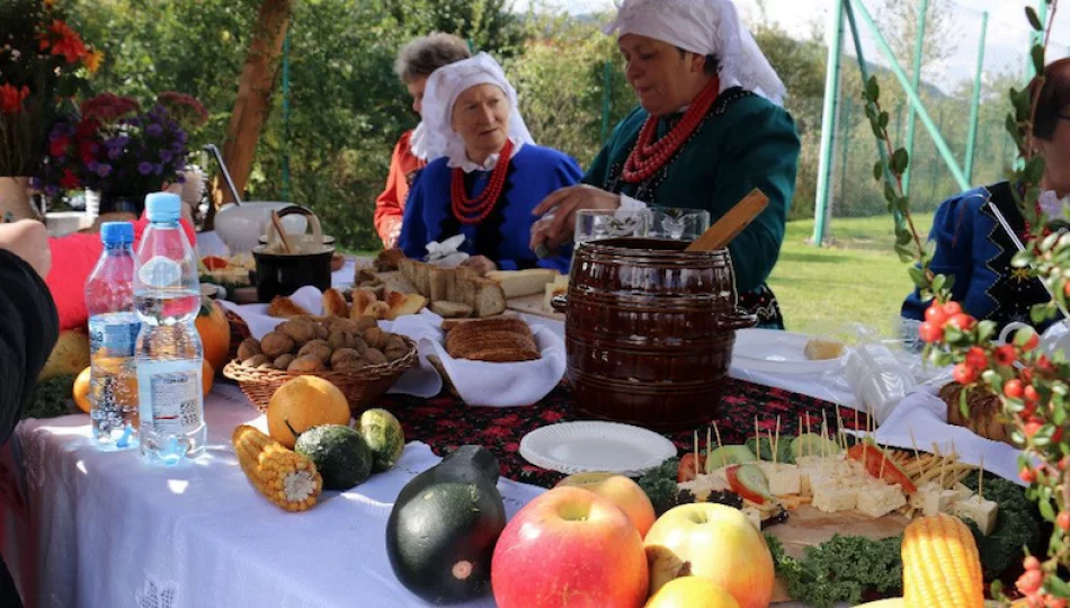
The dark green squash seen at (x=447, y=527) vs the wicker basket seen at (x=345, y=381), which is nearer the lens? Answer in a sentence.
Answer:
Weighing the dark green squash seen at (x=447, y=527) against the wicker basket seen at (x=345, y=381) for camera distance, the nearer is the dark green squash.
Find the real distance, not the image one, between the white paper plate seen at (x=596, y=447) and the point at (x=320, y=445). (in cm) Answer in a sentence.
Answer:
The real-world distance between the white paper plate seen at (x=596, y=447) and the point at (x=320, y=445) is approximately 32 cm.
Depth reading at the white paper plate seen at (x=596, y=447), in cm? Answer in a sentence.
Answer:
The white paper plate seen at (x=596, y=447) lies at roughly 155 cm from the camera.
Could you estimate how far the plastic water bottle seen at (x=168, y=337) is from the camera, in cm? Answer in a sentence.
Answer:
The plastic water bottle seen at (x=168, y=337) sits 157 cm from the camera.
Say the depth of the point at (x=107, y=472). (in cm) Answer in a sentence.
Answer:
Seen from the camera, the point at (x=107, y=472) lies at a depth of 150 cm.
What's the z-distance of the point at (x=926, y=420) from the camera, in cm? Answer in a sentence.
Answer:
In this image, the depth of the point at (x=926, y=420) is roughly 156 cm.
